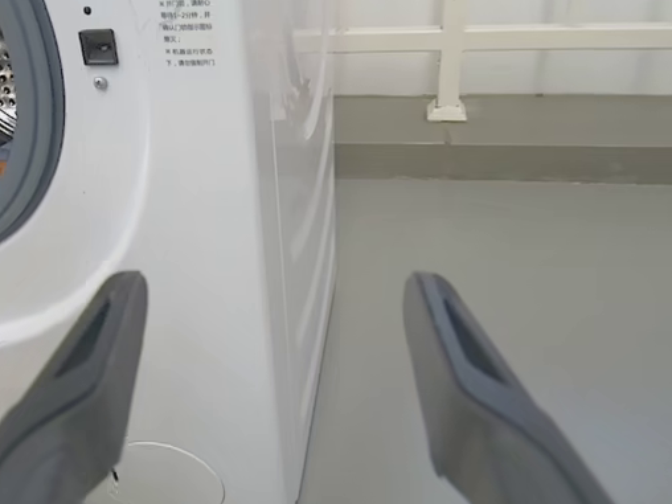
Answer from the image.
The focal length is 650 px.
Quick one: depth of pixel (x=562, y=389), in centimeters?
72.6 centimeters
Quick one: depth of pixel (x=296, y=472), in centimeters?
57.4 centimeters
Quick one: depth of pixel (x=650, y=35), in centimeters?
102.2 centimeters
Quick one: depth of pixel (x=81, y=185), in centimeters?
40.0 centimeters
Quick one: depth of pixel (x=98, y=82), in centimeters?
35.7 centimeters
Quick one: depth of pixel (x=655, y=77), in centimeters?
116.2 centimeters
